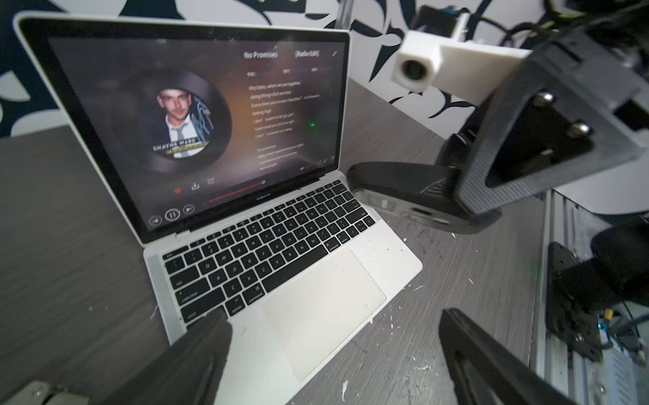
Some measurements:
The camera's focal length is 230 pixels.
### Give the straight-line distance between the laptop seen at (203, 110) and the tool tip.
about 24cm

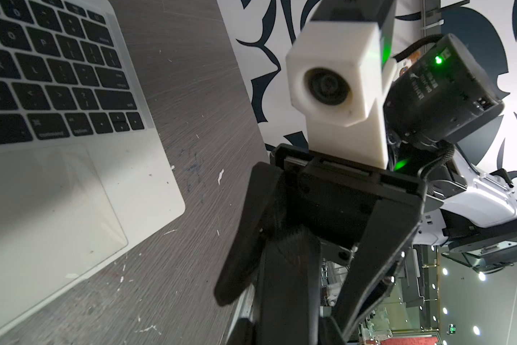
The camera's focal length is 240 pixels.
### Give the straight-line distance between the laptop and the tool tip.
about 18cm

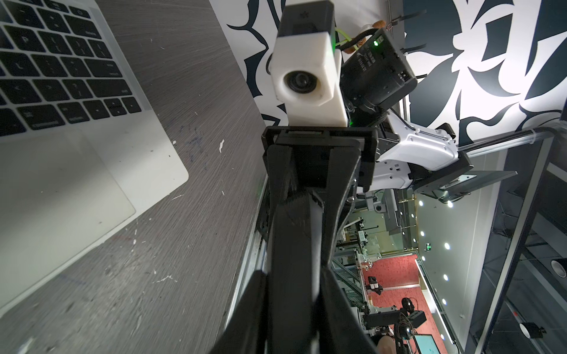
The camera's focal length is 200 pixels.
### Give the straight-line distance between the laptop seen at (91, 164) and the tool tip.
about 21cm

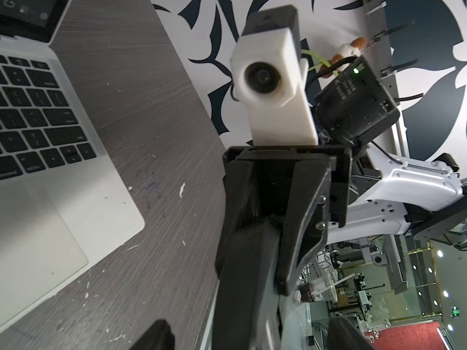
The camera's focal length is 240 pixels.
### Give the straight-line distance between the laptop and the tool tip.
about 22cm

